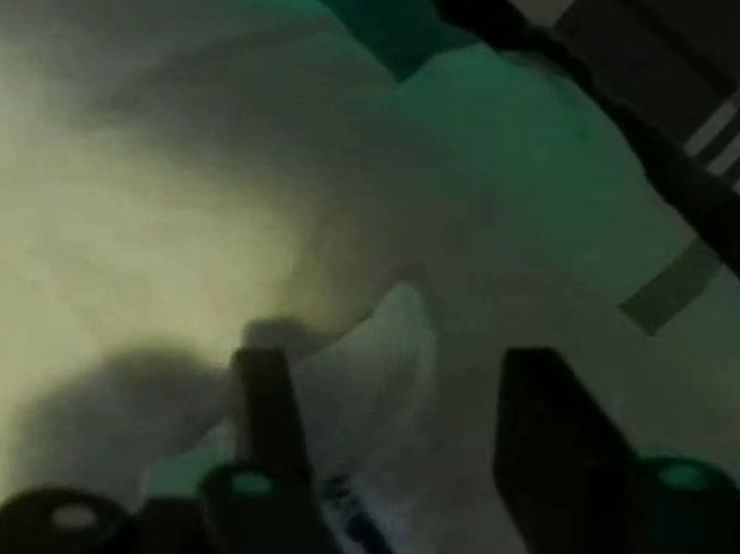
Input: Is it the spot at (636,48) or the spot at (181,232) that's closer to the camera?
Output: The spot at (181,232)
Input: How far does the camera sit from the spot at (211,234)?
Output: 18.5 cm
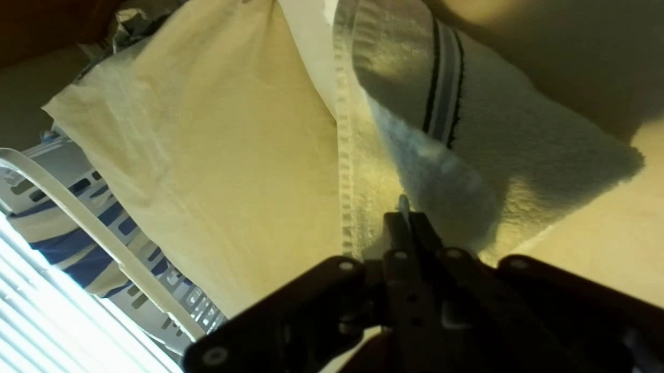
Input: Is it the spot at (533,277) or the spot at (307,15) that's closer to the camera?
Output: The spot at (533,277)
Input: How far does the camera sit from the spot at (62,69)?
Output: 183.8 cm
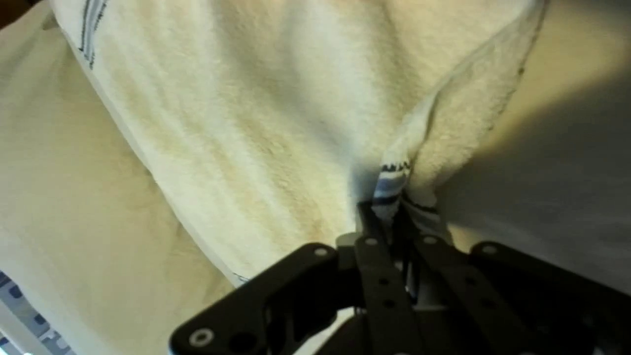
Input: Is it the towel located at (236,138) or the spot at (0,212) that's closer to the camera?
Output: The towel located at (236,138)
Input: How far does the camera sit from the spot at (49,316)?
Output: 54.3 cm
